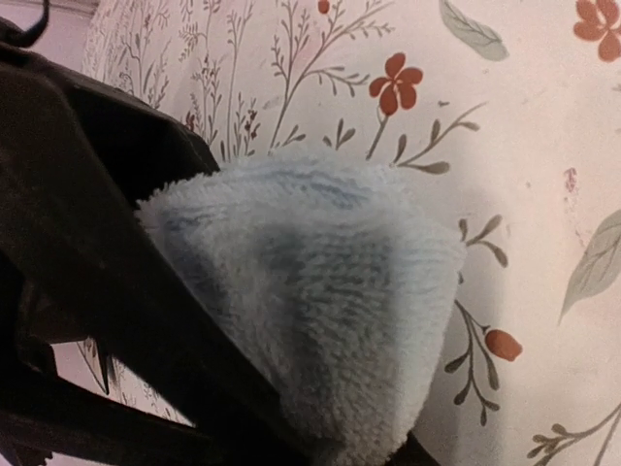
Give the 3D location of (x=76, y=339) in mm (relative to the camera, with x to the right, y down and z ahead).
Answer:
(-302, 145, 343)

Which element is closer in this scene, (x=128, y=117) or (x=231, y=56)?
(x=128, y=117)

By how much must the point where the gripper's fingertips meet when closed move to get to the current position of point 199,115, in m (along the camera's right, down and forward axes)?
(-0.058, -0.112, 0.069)

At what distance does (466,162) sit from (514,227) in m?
0.02

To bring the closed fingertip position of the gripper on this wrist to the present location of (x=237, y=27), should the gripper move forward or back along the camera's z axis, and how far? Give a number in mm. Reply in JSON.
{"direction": "forward", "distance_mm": 47}

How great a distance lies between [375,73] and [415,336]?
76 millimetres

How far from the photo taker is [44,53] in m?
0.44

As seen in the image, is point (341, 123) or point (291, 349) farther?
point (341, 123)

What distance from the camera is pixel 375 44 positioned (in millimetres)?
92

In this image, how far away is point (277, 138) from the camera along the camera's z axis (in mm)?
123

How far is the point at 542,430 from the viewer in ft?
0.20

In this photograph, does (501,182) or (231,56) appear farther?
(231,56)

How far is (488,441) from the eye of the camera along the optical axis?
0.07 meters

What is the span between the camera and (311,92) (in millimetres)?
111

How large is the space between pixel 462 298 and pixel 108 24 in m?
0.53

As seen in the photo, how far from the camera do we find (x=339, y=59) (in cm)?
10.2

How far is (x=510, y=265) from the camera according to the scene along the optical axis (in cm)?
7.0

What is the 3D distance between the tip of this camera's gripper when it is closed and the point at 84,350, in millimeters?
452

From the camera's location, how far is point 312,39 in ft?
0.36

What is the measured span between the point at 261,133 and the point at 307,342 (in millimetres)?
92

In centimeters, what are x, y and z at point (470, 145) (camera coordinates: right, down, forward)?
(4.2, -2.1, 7.6)

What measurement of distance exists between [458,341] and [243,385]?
0.203 ft

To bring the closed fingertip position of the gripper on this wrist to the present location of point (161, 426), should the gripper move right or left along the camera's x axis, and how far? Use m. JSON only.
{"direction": "left", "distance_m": 0.026}

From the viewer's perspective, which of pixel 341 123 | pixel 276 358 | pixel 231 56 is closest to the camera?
pixel 276 358

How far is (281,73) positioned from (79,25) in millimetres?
698

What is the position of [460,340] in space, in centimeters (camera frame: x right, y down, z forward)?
(4.1, 3.0, 7.9)

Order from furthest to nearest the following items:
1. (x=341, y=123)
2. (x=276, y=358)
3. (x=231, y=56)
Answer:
1. (x=231, y=56)
2. (x=341, y=123)
3. (x=276, y=358)
